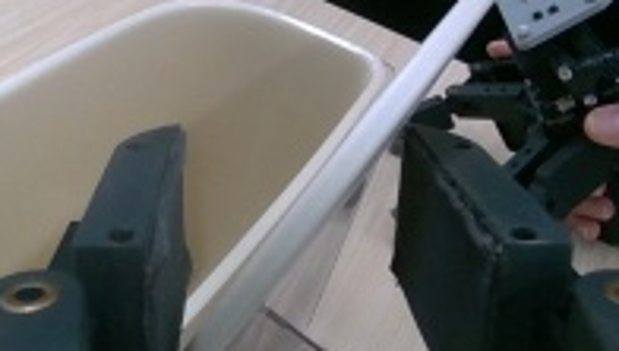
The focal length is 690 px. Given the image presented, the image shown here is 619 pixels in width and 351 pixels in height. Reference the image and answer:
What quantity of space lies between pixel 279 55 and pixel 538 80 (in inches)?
6.46

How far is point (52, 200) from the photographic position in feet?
0.62

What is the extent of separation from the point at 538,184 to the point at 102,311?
0.30 metres

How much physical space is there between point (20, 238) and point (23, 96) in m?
0.04

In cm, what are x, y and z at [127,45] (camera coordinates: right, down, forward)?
(-5.6, -3.9, 20.3)

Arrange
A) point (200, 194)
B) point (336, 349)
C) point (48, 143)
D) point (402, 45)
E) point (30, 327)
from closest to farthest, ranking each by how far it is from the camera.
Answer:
1. point (30, 327)
2. point (48, 143)
3. point (200, 194)
4. point (336, 349)
5. point (402, 45)

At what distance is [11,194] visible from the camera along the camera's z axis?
0.568ft

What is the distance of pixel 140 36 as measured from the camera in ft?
0.68

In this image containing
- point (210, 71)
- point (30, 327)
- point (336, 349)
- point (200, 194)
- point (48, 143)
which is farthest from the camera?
point (336, 349)

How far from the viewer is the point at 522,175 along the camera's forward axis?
1.135 ft

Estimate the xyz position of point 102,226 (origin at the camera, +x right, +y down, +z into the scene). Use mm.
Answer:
(-24, 6, 78)

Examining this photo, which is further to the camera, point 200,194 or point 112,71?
point 200,194

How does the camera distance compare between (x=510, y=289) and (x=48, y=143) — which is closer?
(x=510, y=289)

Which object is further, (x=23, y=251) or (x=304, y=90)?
(x=304, y=90)

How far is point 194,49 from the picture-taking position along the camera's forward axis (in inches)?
8.91

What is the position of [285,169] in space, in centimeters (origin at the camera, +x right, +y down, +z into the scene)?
(-0.9, -0.2, 24.2)

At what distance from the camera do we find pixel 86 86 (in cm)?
19.1

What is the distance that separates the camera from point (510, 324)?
81mm

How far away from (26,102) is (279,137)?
0.09 metres

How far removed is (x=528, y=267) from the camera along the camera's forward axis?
0.256 feet

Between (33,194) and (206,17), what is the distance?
0.275ft

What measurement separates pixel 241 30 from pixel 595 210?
0.790 feet

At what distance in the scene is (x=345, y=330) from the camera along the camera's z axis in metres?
0.32
